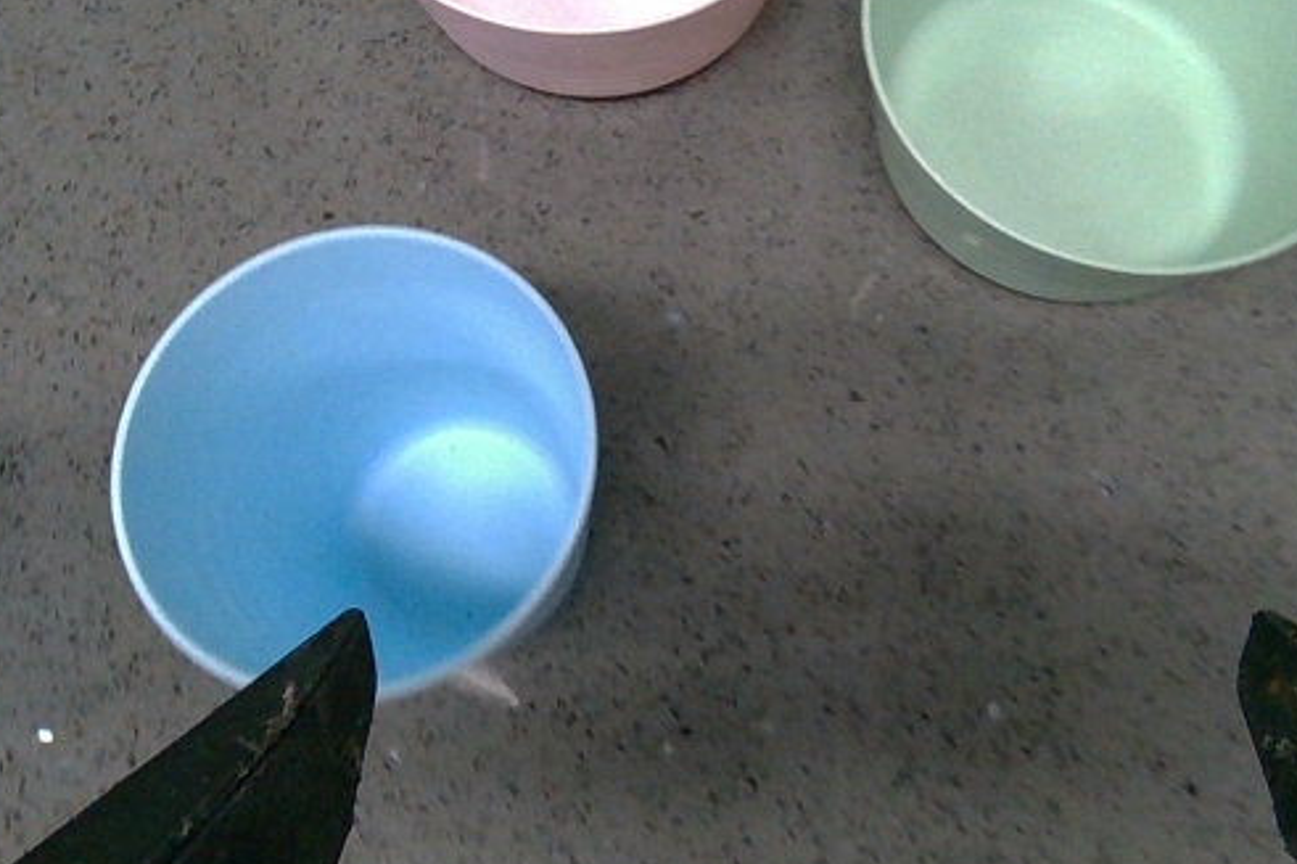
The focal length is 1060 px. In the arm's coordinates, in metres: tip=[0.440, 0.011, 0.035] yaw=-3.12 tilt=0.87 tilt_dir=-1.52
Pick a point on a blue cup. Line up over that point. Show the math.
Blue cup: at (357, 429)
Where the gripper would land: (749, 721)
Offset right in the picture: about -0.084 m
Offset up in the picture: about 0.056 m
Picture right, in the arm's axes = (cos(yaw), sin(yaw)) = (cos(-3.12), sin(-3.12)) = (-1.000, -0.022)
Picture up, in the arm's axes = (-sin(yaw), cos(yaw)) = (0.022, -1.000)
Move = offset right * picture right + offset up * picture up = -0.084 * (-1.000, -0.022) + 0.056 * (0.022, -1.000) = (0.085, -0.054) m
Target = tip + move = (0.440, 0.011) + (0.085, -0.054) = (0.525, -0.043) m
Length of the move = sqrt(0.085^2 + (-0.054)^2) = 0.101 m
Already lined up (within 0.02 m)? 0.101 >= 0.02, so no
